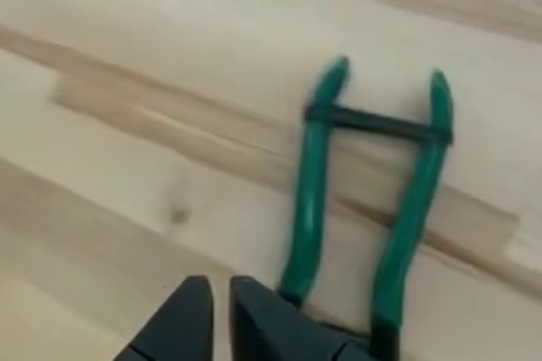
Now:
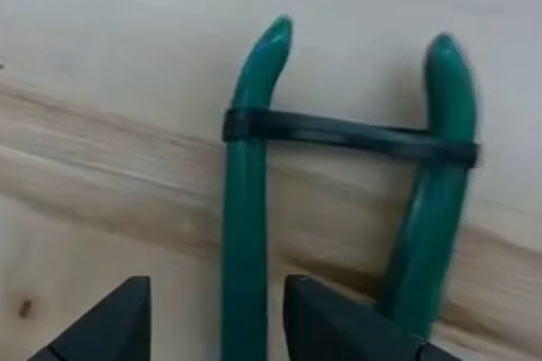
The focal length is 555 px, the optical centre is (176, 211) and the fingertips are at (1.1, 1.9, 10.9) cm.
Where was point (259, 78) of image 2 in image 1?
[325, 89]
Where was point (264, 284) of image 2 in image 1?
[322, 215]
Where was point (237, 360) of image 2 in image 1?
[299, 261]
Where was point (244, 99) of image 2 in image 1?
[314, 101]
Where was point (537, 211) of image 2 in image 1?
[501, 183]
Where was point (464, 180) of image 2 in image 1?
[446, 154]
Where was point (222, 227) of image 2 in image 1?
[298, 177]
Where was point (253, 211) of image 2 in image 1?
[316, 167]
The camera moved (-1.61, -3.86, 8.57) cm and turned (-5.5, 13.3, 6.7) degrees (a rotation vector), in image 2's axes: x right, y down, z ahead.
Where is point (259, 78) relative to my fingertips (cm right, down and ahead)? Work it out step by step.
Same point in image 1: (325, 89)
Lens distortion: small
Corrected for the turn = (325, 89) rotated by (5.5, -13.3, -6.7) degrees = (177, 27)
Disparity in x = 177 - 259 = -82 px
Pixels from centre = 177 - 176 = 1 px
Depth = (focal length · move right - pixels from centre · move ahead) / disparity = (555 · (-1.61) - 1 · 8.57) / (-82) = (-893.55 - 8.57) / (-82) = -902.12 / (-82) = 11.0 cm
Right of the camera = (x - centre x) · depth / focal length = (259 - 176) · 11.0 / 555 = 1.6 cm
Down from the camera = (y - centre y) · depth / focal length = (78 - 211) · 11.0 / 555 = -2.6 cm
From the fingertips = (right, down, depth) - fingertips = (1.6, -2.6, 11.0) - (1.1, 1.9, 10.9) = (0.5, -4.5, 0.1) cm
If I closed now, would that point be between the fingertips? no
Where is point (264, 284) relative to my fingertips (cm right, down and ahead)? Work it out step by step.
Same point in image 1: (322, 215)
Lens distortion: small
Corrected for the turn = (322, 215) rotated by (5.5, -13.3, -6.7) degrees = (187, 153)
Disparity in y = 153 - 284 = -131 px
Pixels from centre = 153 - 211 = -58 px
Depth = (focal length · move down - pixels from centre · move ahead) / disparity = (555 · (-3.86) - (-58) · 8.57) / (-131) = (-2142.3 - (-497.06)) / (-131) = -1645.24 / (-131) = 12.6 cm
Right of the camera = (x - centre x) · depth / focal length = (264 - 176) · 12.6 / 555 = 2.0 cm
Down from the camera = (y - centre y) · depth / focal length = (284 - 211) · 12.6 / 555 = 1.7 cm
From the fingertips = (right, down, depth) - fingertips = (2.0, 1.7, 12.6) - (1.1, 1.9, 10.9) = (0.9, -0.2, 1.7) cm
If I closed now, would that point be between the fingertips? no
